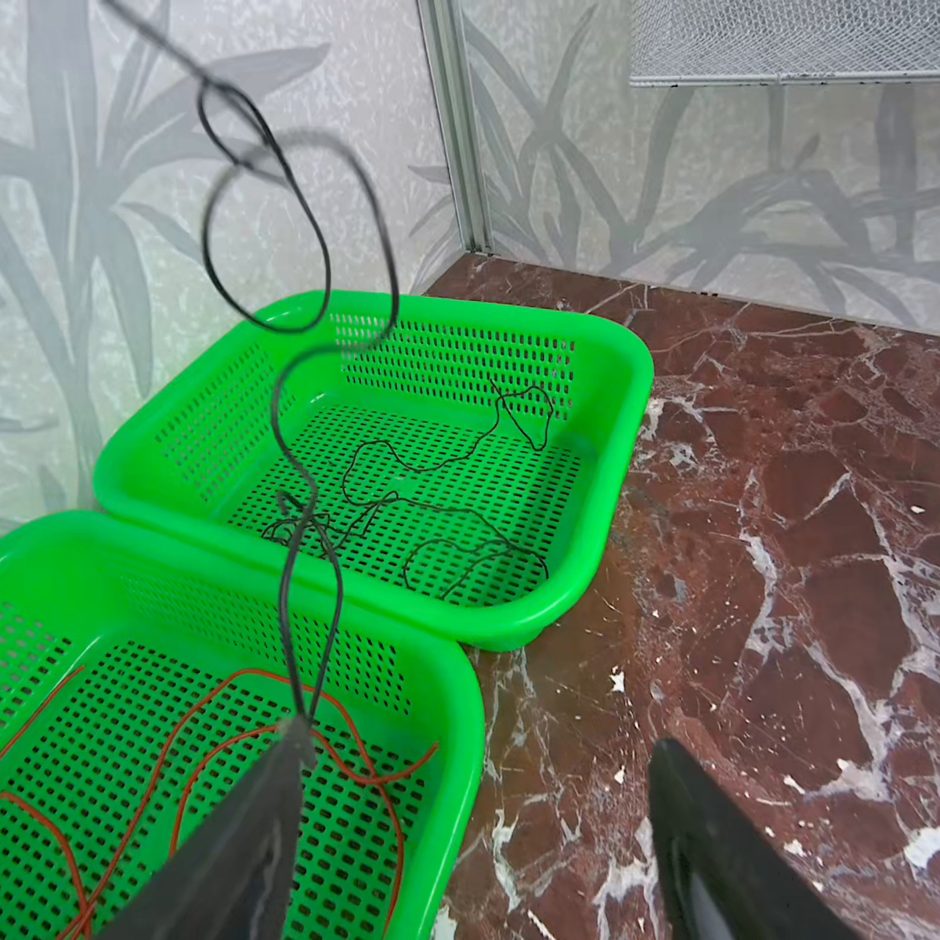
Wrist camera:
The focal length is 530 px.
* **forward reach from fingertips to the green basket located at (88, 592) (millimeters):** 256
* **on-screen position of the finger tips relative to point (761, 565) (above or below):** below
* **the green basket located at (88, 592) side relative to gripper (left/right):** left
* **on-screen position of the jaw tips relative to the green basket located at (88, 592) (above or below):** below
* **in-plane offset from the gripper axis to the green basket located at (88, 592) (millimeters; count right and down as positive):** [-286, 168]
